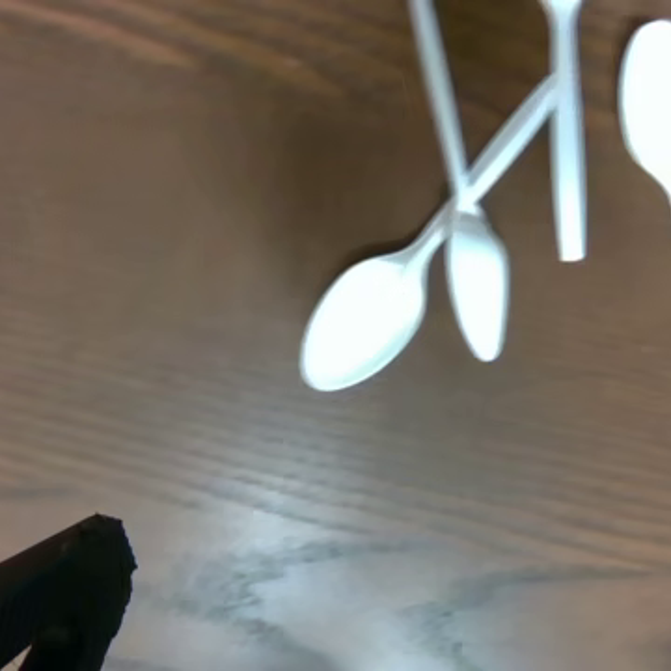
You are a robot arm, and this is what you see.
Q1. Along the direction of approach, how far does the spoon near (666,90) lie ahead of the tips? I need it in m.
A1. The spoon near (666,90): 0.199 meters.

Q2. Which way should you move, and how far in each direction, so you point directly at the spoon near (666,90)? I need it in m.
A2. 0.108 meters right and 0.054 meters up.

